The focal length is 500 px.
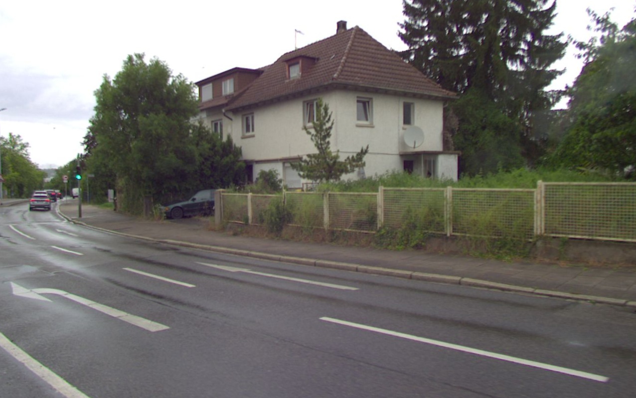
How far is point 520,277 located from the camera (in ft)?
26.9

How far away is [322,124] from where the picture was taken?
1959 cm

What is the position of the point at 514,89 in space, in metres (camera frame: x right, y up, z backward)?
(12.72, 6.97, -33.64)

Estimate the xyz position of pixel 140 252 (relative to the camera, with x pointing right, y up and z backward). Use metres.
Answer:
(-4.63, -1.36, -12.64)

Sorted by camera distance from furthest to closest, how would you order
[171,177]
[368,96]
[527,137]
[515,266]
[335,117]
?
[527,137], [171,177], [368,96], [335,117], [515,266]

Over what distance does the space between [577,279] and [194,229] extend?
43.6 ft

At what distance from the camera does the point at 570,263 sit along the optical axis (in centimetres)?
915

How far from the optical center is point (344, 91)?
22.8 metres

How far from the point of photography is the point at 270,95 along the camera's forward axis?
2543 cm

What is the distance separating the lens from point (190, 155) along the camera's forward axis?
82.0 ft

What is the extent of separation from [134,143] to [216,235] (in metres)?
14.2

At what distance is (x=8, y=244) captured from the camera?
48.1 ft

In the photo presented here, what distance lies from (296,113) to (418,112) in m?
6.39

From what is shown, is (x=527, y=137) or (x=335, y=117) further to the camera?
(x=527, y=137)

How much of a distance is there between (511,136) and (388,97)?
1312 centimetres

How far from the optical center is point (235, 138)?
29.4 m

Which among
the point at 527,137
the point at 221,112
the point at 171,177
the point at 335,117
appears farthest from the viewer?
the point at 527,137

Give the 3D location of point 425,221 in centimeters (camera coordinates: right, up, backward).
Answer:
(251, -52, -1205)

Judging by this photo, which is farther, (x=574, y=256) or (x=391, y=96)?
(x=391, y=96)

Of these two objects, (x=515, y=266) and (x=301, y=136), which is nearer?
(x=515, y=266)

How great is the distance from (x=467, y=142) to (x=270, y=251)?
80.0 feet

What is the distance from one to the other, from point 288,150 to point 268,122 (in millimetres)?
2323

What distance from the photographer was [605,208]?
407 inches
